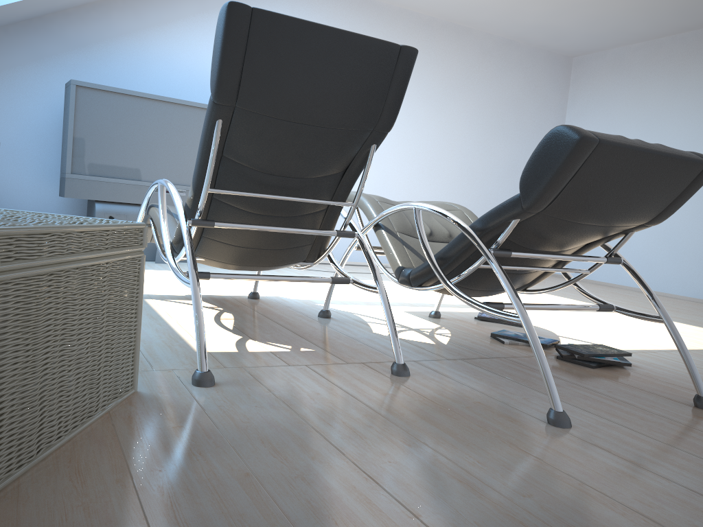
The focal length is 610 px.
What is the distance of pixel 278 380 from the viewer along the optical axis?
2099 mm

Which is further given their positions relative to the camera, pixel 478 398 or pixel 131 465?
pixel 478 398

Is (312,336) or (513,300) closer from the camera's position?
(513,300)

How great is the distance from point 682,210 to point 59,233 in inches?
271

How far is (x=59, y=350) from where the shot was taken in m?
1.37

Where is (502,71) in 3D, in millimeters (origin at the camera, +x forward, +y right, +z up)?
(7614, 1885, 2400)

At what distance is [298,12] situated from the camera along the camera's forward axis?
629 centimetres

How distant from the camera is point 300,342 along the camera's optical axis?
2732mm

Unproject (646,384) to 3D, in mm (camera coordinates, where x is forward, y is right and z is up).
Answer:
(2559, 1240, -509)

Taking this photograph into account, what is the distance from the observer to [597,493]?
1432 mm

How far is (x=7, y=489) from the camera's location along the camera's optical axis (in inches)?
46.6

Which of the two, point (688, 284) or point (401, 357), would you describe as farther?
point (688, 284)

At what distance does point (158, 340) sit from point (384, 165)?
4.85m

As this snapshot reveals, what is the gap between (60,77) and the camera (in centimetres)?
534

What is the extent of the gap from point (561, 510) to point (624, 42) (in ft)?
24.2

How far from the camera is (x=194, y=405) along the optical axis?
1.77 m

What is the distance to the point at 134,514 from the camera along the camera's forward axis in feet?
3.73

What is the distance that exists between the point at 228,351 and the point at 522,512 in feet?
4.70

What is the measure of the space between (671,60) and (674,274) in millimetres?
2420

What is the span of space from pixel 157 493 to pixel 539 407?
4.40ft

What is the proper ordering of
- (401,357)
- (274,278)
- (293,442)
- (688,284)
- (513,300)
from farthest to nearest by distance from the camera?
(688,284) > (274,278) > (401,357) > (513,300) > (293,442)

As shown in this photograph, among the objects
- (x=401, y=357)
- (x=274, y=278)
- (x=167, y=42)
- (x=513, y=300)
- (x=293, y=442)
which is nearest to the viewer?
(x=293, y=442)

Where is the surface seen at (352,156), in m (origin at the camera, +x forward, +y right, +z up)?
(2.49, 0.00, 0.44)
